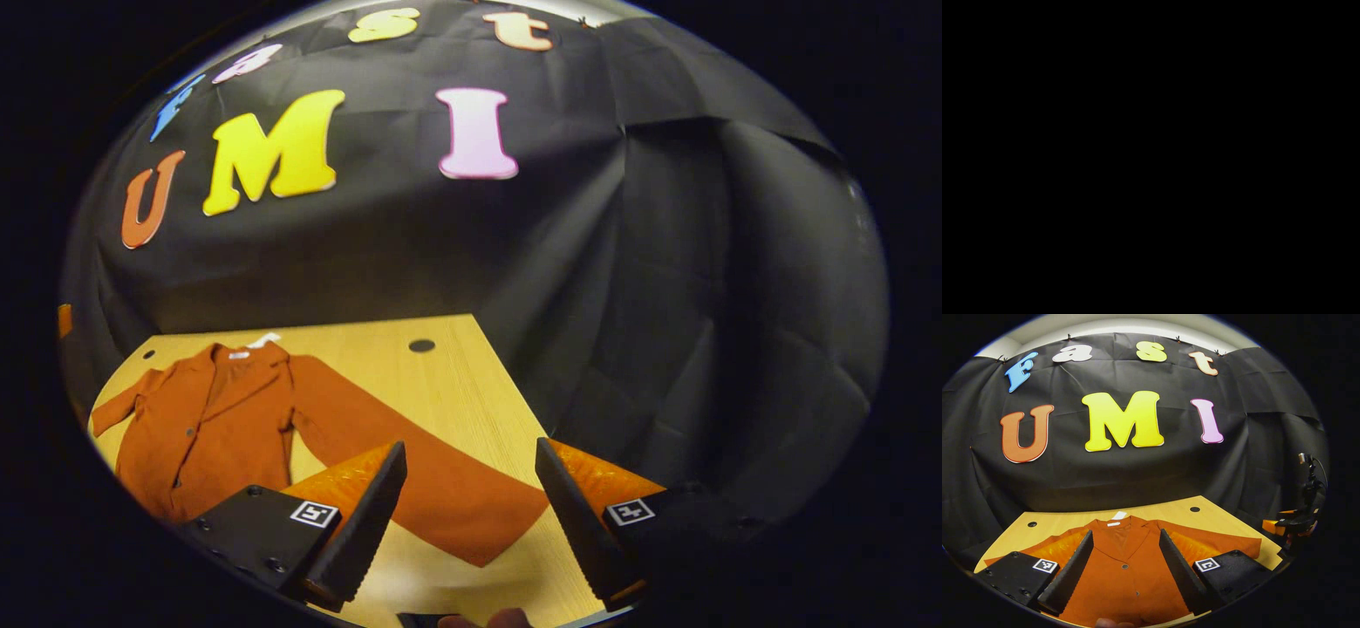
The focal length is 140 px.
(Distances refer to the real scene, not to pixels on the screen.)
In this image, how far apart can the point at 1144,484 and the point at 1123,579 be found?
1.590ft

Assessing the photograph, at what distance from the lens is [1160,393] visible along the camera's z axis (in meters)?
0.596

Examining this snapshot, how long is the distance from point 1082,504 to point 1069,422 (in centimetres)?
44.2

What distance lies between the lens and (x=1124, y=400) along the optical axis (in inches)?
21.87

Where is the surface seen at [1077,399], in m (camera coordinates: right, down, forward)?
(-0.313, -0.376, 0.489)

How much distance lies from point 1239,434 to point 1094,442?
88.6cm

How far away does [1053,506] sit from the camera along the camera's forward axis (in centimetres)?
55.1

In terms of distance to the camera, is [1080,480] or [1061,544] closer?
[1061,544]

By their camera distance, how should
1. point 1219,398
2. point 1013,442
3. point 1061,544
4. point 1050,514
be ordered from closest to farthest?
point 1061,544, point 1013,442, point 1050,514, point 1219,398

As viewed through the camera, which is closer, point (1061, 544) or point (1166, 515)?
point (1061, 544)

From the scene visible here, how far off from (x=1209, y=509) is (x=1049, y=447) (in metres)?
0.822

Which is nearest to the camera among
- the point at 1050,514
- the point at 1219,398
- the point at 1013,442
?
the point at 1013,442

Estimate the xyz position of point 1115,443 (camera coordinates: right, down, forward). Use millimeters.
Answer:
(-150, -136, 582)

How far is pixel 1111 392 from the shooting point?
53.1cm

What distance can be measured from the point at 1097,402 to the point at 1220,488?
0.880m

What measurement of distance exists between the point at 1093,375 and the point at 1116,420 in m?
0.310

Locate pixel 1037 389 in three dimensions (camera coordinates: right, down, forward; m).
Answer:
(-0.539, -0.480, 0.399)

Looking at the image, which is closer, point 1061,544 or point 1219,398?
point 1061,544

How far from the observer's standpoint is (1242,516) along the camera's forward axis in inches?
32.72

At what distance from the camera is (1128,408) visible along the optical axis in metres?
0.566

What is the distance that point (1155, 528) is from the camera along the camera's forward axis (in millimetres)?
482

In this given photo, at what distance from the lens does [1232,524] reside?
47.7 centimetres

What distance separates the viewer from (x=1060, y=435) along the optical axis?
0.492 m
